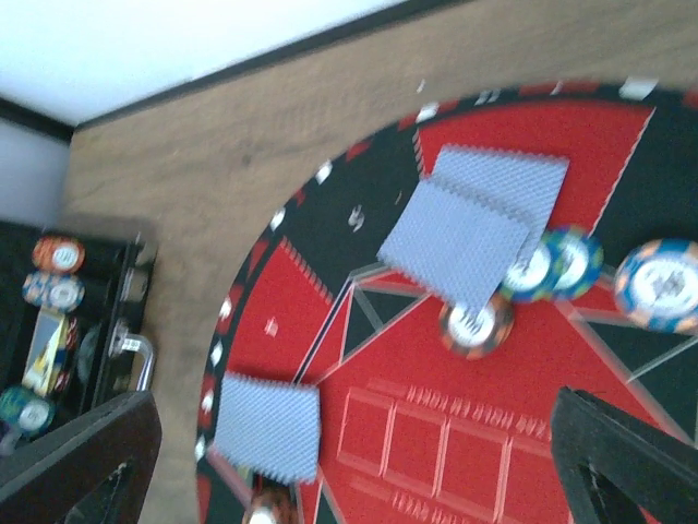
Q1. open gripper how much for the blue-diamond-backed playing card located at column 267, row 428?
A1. 68 mm

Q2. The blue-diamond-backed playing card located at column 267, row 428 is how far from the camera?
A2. 322 mm

